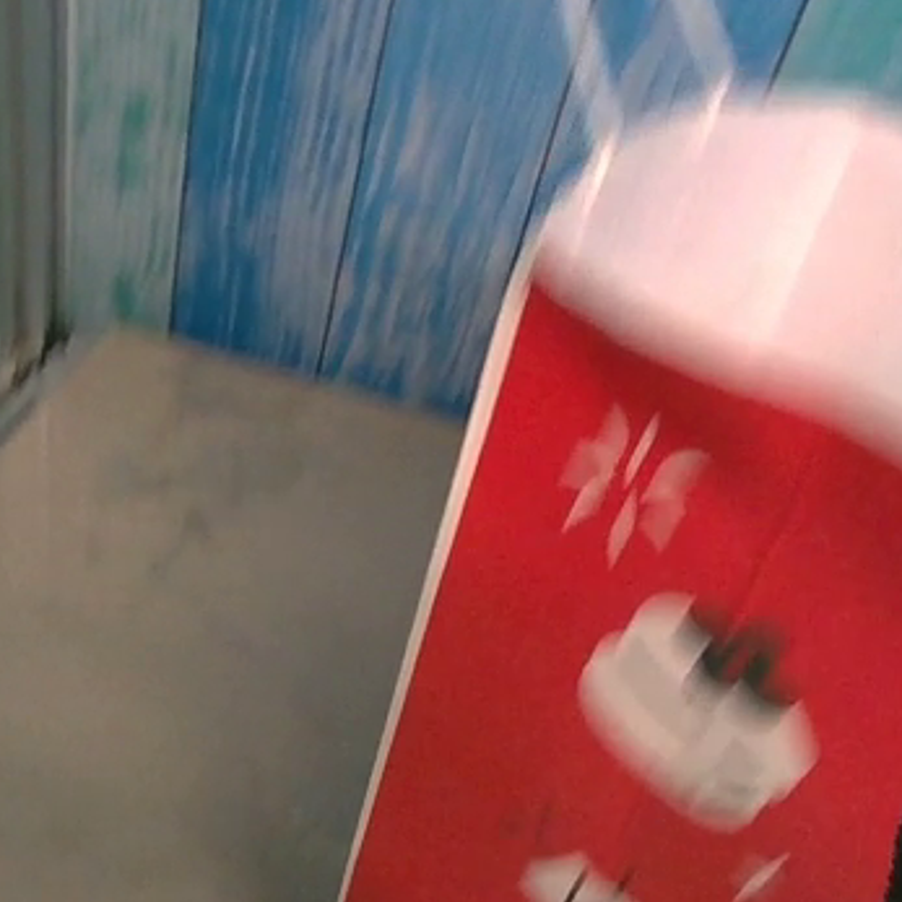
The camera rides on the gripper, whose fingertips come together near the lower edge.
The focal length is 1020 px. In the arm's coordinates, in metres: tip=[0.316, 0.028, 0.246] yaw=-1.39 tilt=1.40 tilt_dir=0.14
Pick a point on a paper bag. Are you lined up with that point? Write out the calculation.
Paper bag: pixel (807, 690)
Going straight down, the gripper lands: below the picture
Error right in the picture ≈ 0.067 m
Error up in the picture ≈ 0.055 m
Picture right, in the arm's axes = (cos(yaw), sin(yaw)) = (cos(-1.39), sin(-1.39)) = (0.180, -0.984)
Picture up, in the arm's axes = (-sin(yaw), cos(yaw)) = (0.984, 0.180)
Move = error right * picture right + error up * picture up = 0.067 * (0.180, -0.984) + 0.055 * (0.984, 0.180) = (0.066, -0.056) m
Goal = tip + move = (0.316, 0.028) + (0.066, -0.056) = (0.382, -0.028) m
Distance to move = sqrt(0.066^2 + (-0.056)^2) = 0.087 m
Lined up (within 0.02 m)? 0.087 >= 0.02, so no
